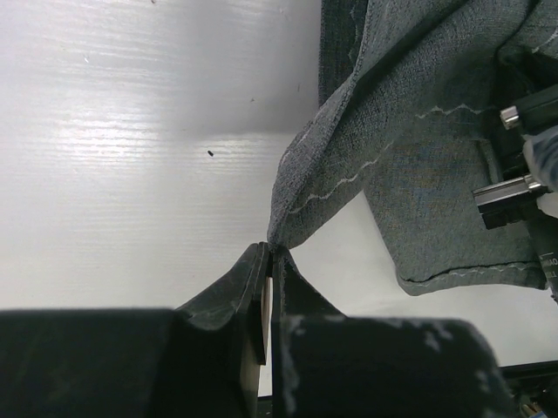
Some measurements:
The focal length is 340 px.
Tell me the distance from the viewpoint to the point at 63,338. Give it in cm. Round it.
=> Somewhere near 3 centimeters.
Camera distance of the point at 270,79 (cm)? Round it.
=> It's about 20 centimeters away.
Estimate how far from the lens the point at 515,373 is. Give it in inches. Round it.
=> 17 inches or so.
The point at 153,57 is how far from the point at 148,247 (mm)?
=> My estimate is 128 millimeters.
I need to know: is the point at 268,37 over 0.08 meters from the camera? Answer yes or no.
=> Yes.
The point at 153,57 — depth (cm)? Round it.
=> It's about 18 centimeters away.
